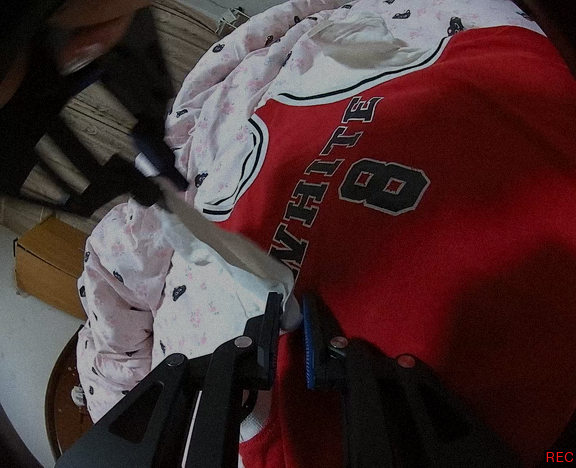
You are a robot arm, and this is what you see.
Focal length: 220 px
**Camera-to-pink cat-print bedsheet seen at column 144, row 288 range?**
0.326 m.

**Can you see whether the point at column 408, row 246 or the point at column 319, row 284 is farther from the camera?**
The point at column 319, row 284.

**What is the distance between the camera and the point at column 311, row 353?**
0.070 m.

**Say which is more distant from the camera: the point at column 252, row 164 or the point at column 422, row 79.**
The point at column 252, row 164.

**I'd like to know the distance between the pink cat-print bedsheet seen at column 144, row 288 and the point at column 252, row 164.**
0.290 m.

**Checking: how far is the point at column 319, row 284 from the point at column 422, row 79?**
0.152 m.

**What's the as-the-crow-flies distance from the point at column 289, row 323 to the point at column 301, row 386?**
0.033 m.

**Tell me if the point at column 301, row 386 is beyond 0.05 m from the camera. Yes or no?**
Yes.

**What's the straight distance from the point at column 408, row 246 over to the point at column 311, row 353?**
0.056 m.

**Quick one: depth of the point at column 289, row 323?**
0.103 m.

